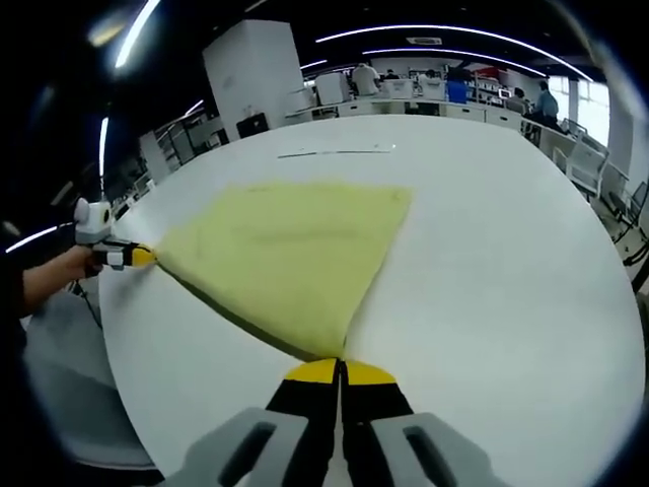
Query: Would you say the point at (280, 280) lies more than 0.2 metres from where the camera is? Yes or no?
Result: no
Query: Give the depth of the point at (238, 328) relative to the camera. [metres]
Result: 0.156 metres
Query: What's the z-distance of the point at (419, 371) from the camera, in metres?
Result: 0.109 metres
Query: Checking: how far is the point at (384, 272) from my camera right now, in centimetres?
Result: 17.0 centimetres
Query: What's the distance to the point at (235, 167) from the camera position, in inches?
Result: 22.0 inches
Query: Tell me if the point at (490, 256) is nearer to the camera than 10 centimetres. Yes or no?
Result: no
